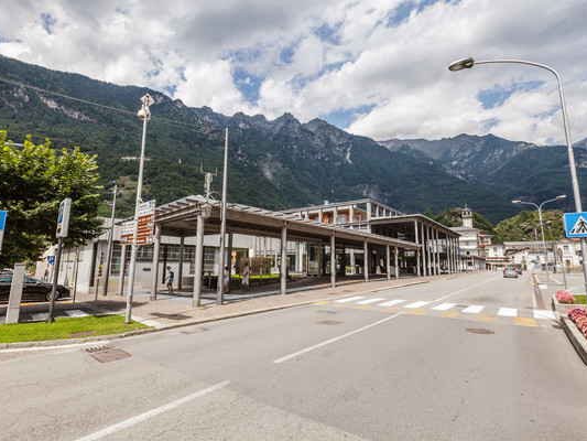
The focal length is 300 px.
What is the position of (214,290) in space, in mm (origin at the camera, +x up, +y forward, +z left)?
(-5561, 23777, 6292)

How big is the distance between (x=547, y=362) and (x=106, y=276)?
80.0 ft

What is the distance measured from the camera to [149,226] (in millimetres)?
11041

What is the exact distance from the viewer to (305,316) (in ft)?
39.9

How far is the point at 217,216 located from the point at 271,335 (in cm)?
985

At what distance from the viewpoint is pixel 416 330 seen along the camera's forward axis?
954cm

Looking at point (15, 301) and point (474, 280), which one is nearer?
point (15, 301)

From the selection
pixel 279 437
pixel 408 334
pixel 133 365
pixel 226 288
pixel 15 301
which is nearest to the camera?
pixel 279 437

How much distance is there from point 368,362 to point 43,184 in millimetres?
14199

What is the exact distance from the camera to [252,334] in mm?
8981

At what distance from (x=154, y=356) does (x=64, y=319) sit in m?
7.63

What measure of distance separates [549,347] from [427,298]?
435 inches

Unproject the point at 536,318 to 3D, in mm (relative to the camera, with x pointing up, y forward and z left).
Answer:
(-3861, 12119, -9606)

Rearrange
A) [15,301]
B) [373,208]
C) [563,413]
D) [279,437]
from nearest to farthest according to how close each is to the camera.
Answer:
[279,437]
[563,413]
[15,301]
[373,208]

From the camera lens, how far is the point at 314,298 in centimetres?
1843

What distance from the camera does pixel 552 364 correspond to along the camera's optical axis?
21.3 ft

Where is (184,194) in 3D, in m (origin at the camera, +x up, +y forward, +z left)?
(6.66, 77.94, 28.39)

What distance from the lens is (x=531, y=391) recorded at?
495 centimetres

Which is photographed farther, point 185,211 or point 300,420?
point 185,211

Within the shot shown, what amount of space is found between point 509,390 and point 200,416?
4821 millimetres

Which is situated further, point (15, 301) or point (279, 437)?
point (15, 301)

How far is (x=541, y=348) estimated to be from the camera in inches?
304

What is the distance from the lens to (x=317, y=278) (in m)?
35.6
